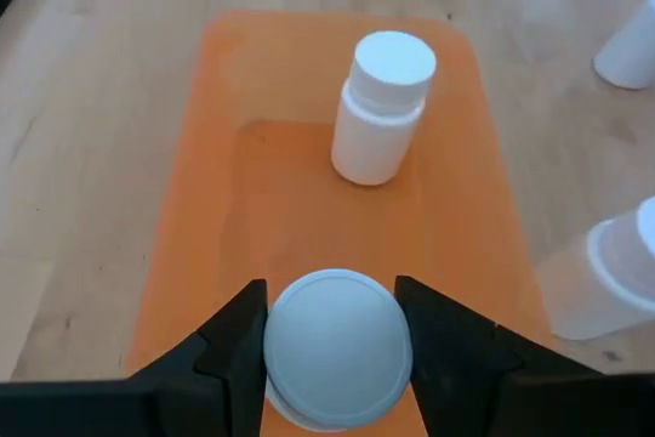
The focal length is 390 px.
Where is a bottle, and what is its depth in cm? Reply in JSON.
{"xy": [394, 61], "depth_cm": 16.9}
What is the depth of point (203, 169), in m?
0.225
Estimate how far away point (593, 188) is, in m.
0.226
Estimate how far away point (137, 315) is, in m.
0.184
